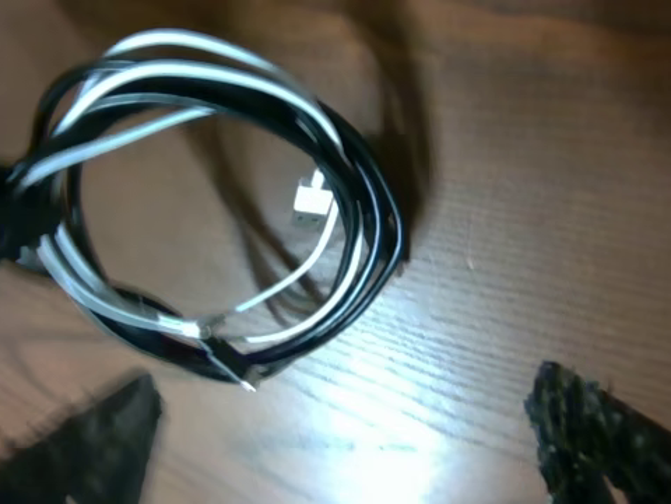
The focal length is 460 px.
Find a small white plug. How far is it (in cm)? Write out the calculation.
Position in the image: (313, 200)
Edges: (313, 175), (313, 227)
Size in pixels = 227 - 175 = 52 px
True size: about 2.5 cm
Distance = focal length * true size / size in pixels = 460 * 2.5 / 52 = 22.1 cm
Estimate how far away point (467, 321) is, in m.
0.207
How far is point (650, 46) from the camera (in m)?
0.162
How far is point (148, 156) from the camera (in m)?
0.244
